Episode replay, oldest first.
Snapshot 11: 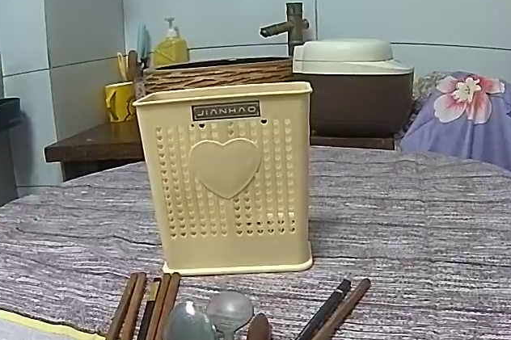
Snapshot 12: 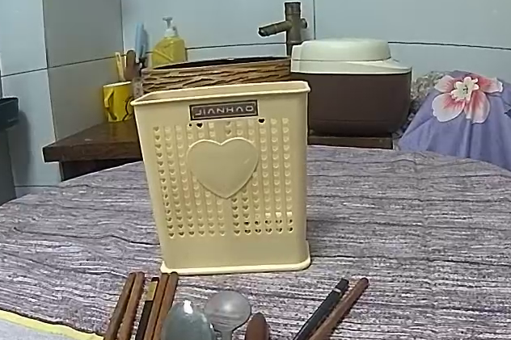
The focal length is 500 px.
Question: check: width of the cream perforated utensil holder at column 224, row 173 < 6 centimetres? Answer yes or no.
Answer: No.

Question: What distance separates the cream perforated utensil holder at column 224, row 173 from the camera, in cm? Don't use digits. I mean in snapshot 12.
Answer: Thirty-nine centimetres.

